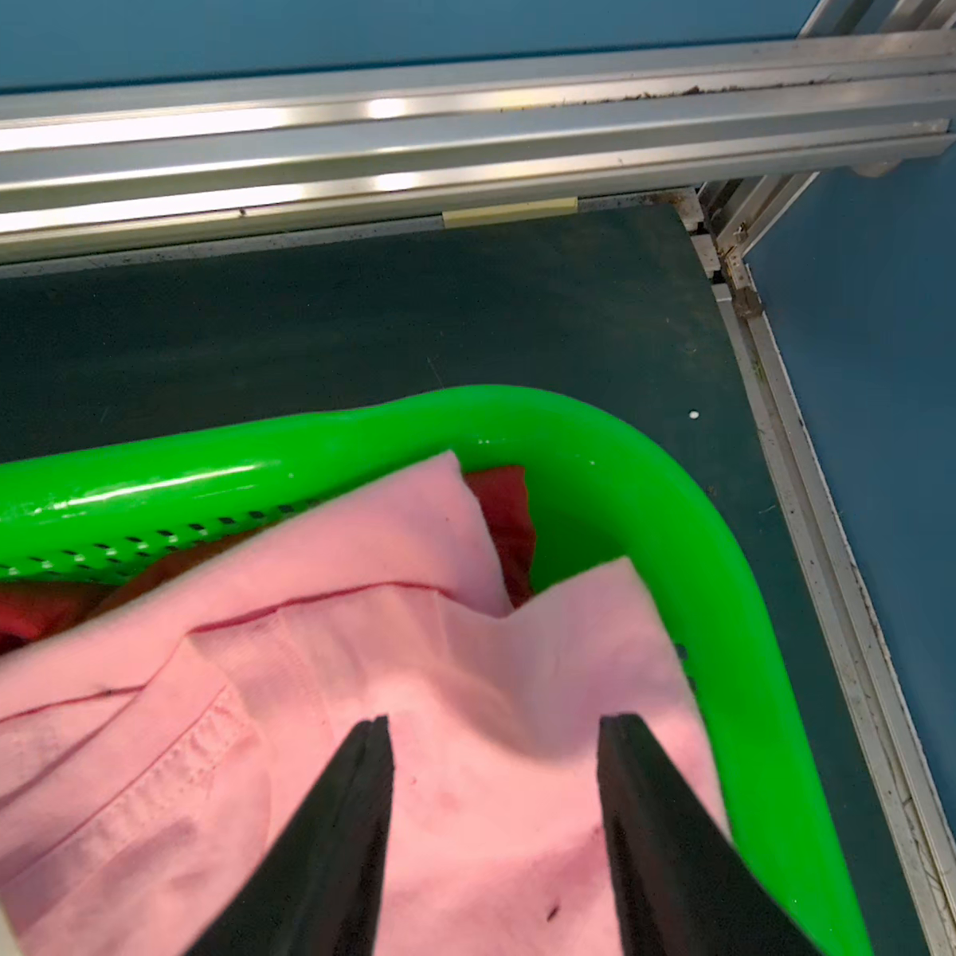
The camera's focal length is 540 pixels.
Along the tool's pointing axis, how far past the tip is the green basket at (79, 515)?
5 centimetres
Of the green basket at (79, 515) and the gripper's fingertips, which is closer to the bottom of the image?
the gripper's fingertips
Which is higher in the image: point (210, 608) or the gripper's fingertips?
point (210, 608)
